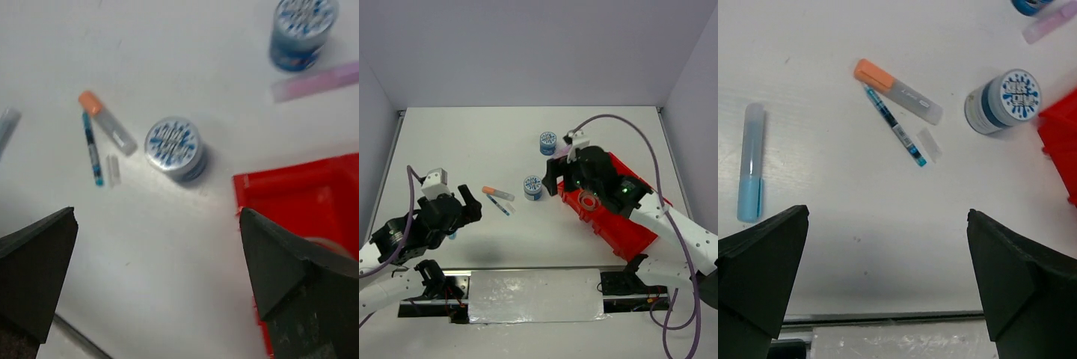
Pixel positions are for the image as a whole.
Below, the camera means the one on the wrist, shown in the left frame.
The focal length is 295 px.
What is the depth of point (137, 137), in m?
0.411
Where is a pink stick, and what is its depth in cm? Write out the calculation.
Location: (321, 81)
Edges: (320, 70), (326, 91)
Size in the image = √((326 − 320)² + (91 − 70)²) = 22 px
Physical size ≈ 2.7 cm
Depth = focal length × physical size / size in the image = 295 × 2.7 / 22 = 36.2 cm
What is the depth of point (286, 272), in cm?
9.0
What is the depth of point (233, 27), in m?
0.408
